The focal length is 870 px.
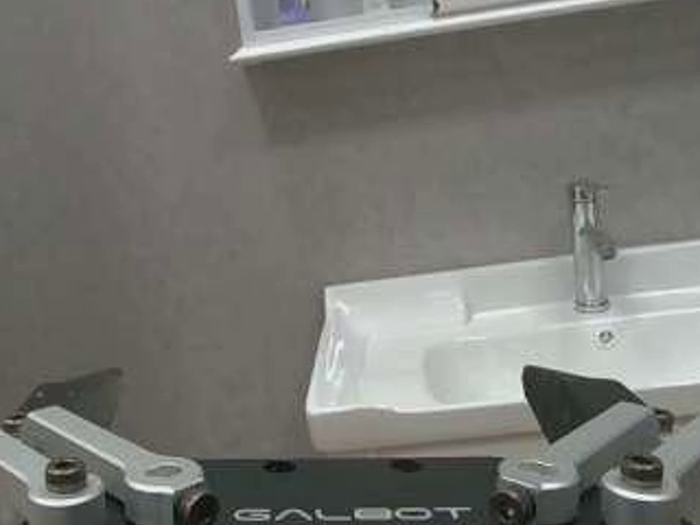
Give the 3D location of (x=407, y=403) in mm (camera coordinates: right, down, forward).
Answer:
(65, 162, 1023)

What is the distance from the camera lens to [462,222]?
53.34 inches

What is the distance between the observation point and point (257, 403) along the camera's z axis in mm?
1429

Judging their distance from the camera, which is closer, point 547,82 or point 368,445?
point 368,445

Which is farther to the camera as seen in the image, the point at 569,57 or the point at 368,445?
the point at 569,57

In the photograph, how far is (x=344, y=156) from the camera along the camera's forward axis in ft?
4.389

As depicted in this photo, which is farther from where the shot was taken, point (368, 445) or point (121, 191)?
point (121, 191)

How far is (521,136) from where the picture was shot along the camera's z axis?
1.325 m

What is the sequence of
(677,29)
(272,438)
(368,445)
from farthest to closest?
1. (272,438)
2. (677,29)
3. (368,445)

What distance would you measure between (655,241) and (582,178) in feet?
0.483

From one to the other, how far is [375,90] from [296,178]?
18.3 cm

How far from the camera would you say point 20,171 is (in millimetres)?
1361

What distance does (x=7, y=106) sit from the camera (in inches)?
52.72

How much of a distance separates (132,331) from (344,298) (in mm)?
359

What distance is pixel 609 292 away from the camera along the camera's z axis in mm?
1342

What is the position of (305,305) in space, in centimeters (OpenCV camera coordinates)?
(-7.3, 6.7, 139.0)

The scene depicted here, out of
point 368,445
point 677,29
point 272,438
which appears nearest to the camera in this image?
point 368,445

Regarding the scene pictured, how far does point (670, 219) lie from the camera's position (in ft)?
4.422

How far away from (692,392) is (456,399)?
31.5 centimetres

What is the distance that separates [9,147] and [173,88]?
11.48 inches

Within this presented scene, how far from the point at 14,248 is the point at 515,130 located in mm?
828

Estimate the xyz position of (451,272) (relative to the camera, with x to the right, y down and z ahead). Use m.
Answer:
(0.156, 0.014, 1.361)

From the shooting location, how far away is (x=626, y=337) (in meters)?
1.254
